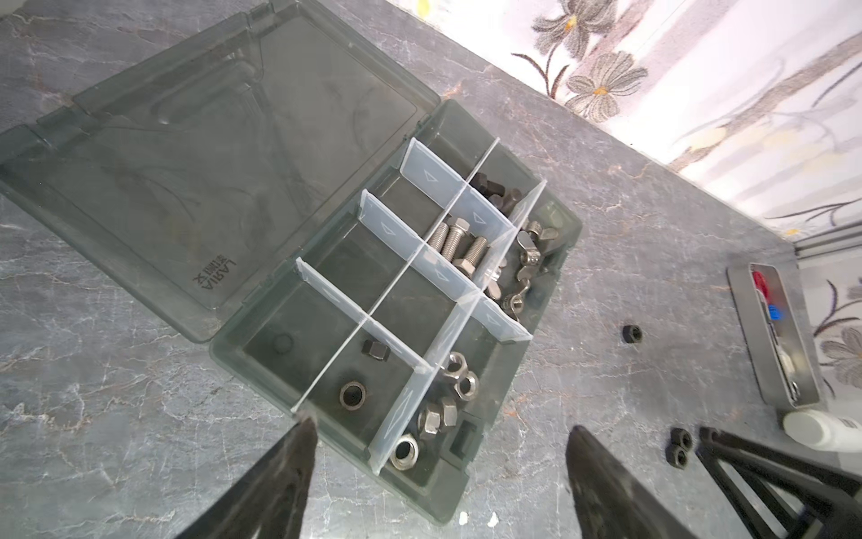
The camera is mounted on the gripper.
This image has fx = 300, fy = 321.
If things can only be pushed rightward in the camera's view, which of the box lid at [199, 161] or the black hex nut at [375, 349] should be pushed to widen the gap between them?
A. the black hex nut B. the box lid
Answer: A
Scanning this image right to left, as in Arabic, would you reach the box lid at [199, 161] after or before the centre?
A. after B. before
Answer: A
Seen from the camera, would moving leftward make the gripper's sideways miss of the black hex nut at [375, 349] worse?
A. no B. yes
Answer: A
